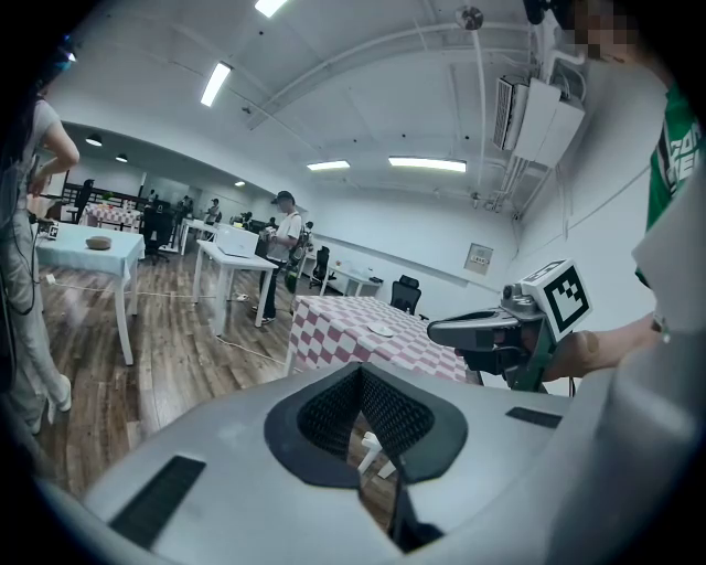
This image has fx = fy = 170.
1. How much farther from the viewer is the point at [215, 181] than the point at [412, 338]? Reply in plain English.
The point at [215, 181] is 2.52 m farther back.
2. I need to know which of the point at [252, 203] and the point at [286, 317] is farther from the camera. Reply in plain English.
the point at [252, 203]
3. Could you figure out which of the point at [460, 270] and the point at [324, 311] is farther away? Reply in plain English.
It's the point at [460, 270].
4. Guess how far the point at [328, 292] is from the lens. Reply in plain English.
4.06 m from the camera.
